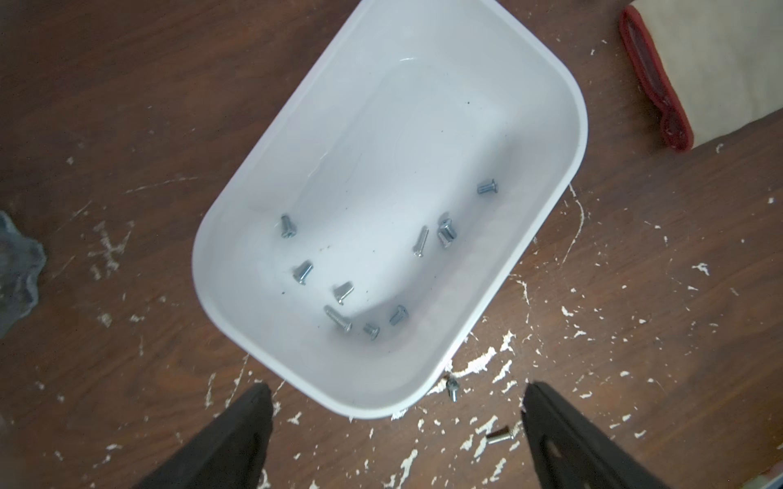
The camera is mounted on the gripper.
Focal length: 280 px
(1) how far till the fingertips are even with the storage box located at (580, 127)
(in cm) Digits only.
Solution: 12.0
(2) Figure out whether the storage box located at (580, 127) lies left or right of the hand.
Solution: right
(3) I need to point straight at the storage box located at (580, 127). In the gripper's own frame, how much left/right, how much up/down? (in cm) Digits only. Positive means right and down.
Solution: [11.5, -7.0]
